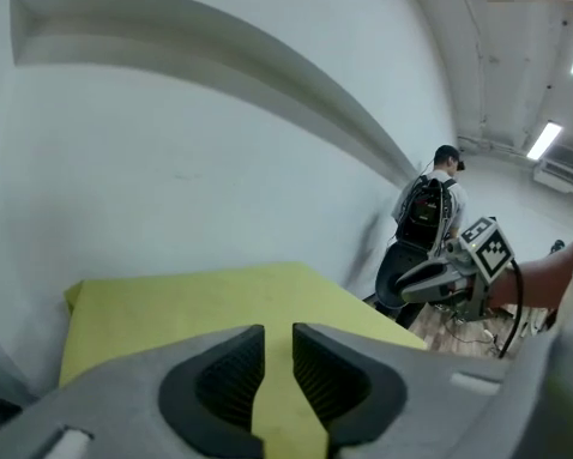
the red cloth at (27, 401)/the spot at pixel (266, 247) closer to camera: Not in frame.
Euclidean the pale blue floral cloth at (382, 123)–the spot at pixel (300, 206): No pale blue floral cloth in this image.
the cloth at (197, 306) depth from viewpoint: 39.1 cm.
